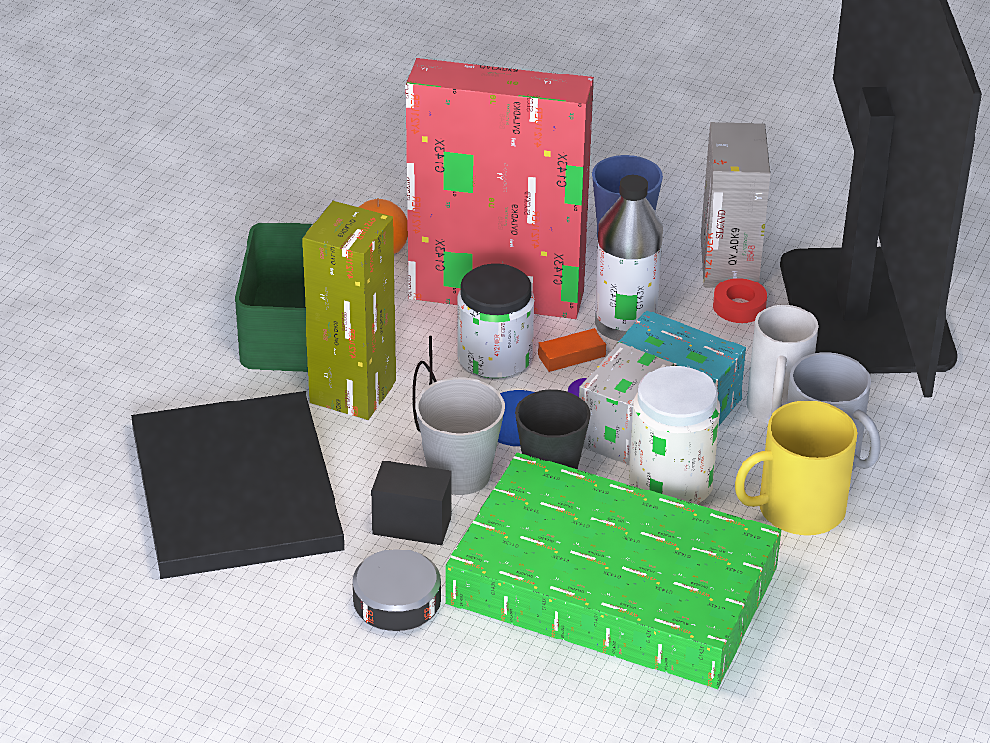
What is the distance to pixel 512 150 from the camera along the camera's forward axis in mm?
2573

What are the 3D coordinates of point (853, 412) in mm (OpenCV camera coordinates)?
(361, 41, 2455)

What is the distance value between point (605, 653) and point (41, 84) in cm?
118.6

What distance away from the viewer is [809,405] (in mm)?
2441

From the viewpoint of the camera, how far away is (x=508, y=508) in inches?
93.92

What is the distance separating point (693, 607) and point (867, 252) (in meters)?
0.538

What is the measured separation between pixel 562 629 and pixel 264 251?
25.13 inches

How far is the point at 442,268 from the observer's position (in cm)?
269.0

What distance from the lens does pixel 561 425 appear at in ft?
8.198

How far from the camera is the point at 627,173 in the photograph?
2.777 m

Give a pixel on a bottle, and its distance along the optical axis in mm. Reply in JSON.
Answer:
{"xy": [627, 260], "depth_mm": 2603}

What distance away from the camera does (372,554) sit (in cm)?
236.1

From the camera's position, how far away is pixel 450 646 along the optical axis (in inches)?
91.12

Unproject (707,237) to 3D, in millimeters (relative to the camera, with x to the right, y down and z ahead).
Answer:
(237, -149, 2713)

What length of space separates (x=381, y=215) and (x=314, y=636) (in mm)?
443

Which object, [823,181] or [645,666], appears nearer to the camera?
[645,666]

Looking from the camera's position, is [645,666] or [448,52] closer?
[645,666]

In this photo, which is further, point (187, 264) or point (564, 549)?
point (187, 264)
